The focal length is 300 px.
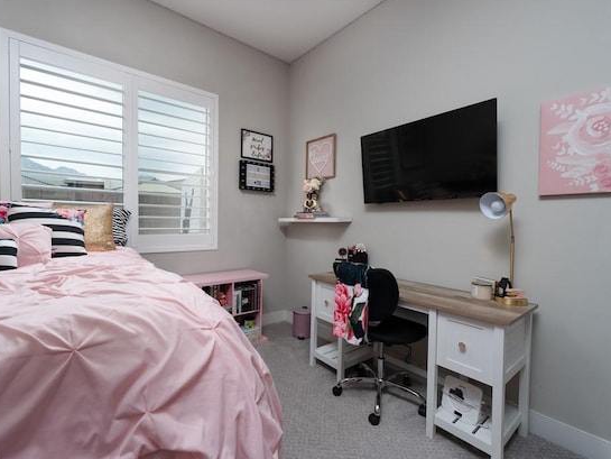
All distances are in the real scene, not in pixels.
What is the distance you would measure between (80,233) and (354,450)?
6.63 feet

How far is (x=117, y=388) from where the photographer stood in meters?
0.68

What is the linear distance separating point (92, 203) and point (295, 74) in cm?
249

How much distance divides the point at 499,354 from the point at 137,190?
107 inches

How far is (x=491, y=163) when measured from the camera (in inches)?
71.6

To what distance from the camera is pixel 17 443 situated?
568 millimetres

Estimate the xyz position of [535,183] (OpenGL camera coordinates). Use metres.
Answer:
(1.29, 0.26, -1.75)

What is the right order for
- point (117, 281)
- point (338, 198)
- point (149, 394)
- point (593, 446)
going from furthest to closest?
point (338, 198), point (593, 446), point (117, 281), point (149, 394)

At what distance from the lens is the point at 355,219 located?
273 cm

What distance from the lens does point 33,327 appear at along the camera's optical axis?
67cm

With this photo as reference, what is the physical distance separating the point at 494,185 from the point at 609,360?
102 cm

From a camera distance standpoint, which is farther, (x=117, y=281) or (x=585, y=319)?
(x=585, y=319)

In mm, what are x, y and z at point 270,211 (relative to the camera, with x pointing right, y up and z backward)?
(-407, 204, -3377)

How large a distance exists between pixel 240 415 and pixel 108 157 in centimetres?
237

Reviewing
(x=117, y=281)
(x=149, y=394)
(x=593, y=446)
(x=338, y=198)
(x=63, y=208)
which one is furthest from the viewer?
(x=338, y=198)

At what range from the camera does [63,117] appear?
2.11m

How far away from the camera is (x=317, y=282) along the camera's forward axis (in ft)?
7.77

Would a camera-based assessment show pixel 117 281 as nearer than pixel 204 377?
No

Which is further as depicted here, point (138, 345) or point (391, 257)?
point (391, 257)

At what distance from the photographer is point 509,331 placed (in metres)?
1.50

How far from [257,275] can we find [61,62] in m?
2.27

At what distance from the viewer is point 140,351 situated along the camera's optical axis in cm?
73

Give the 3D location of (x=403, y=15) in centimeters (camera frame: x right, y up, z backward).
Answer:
(76, 168, -238)
